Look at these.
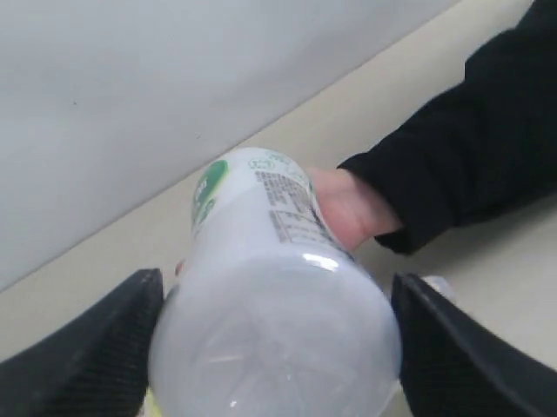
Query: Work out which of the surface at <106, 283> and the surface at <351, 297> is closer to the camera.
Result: surface at <351, 297>
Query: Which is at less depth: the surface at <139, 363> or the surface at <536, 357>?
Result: surface at <139, 363>
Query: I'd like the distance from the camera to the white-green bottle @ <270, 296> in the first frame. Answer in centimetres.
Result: 8.9
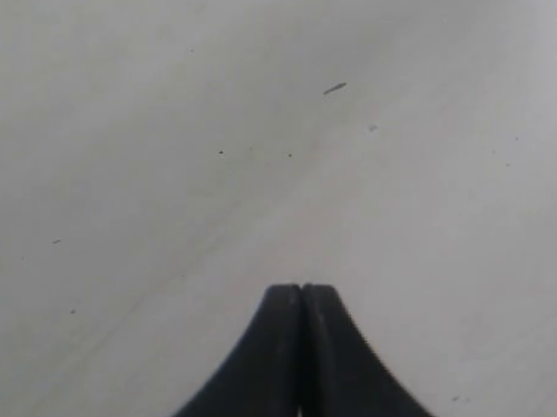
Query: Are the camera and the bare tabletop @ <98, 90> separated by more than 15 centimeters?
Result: yes
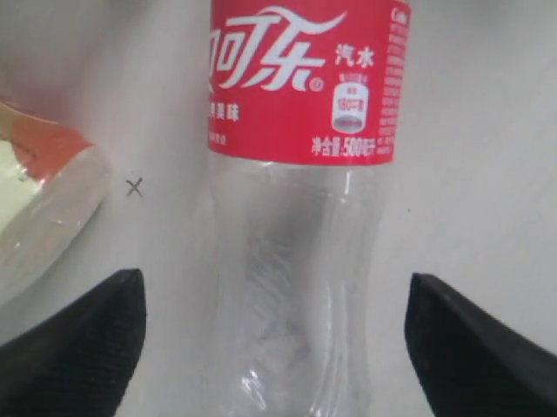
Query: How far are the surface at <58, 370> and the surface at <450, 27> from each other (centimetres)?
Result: 17.1
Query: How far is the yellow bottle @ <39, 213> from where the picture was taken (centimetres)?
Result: 13.2
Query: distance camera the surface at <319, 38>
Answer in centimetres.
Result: 10.6
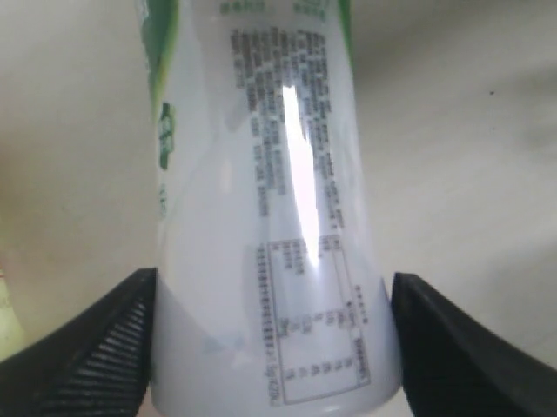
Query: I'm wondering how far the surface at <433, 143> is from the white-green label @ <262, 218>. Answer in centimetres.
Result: 8.1
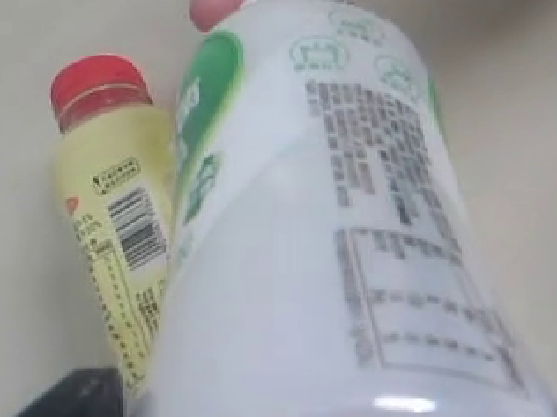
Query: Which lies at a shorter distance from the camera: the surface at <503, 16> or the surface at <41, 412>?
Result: surface at <41, 412>
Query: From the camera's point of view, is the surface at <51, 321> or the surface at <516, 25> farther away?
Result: surface at <51, 321>
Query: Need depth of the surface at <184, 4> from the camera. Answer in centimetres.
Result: 41.9
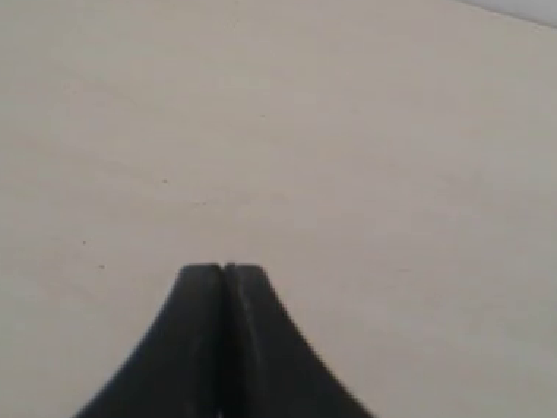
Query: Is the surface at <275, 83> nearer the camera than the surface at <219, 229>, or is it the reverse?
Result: surface at <219, 229>
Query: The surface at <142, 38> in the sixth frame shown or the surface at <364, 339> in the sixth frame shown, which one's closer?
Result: surface at <364, 339> in the sixth frame shown
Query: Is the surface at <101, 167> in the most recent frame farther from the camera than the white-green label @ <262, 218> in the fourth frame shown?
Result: yes
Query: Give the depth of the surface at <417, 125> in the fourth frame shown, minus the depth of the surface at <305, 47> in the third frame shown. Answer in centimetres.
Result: 4.2
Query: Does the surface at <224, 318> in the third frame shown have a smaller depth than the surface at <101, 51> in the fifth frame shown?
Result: yes
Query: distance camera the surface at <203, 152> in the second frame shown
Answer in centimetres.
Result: 31.5
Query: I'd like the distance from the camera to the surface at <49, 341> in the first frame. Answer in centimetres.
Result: 7.9
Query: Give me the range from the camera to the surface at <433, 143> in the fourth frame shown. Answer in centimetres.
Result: 14.7
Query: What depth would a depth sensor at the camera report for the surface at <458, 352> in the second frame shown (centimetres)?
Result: 26.4
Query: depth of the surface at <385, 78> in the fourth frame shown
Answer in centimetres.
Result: 15.2
